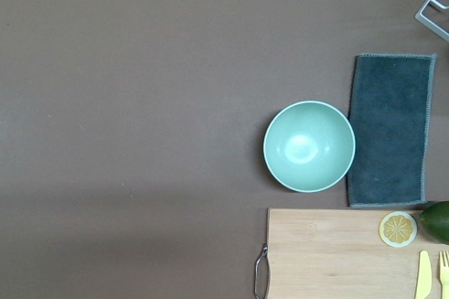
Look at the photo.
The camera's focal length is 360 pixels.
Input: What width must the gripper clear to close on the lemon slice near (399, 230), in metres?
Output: 0.059 m
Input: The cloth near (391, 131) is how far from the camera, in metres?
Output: 0.555 m
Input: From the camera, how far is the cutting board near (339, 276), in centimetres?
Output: 57.4 cm
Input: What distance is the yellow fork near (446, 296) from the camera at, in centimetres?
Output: 56.9 cm
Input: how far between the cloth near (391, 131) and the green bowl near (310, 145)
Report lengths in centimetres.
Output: 13.2 cm
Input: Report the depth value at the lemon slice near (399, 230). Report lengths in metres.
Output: 0.560 m
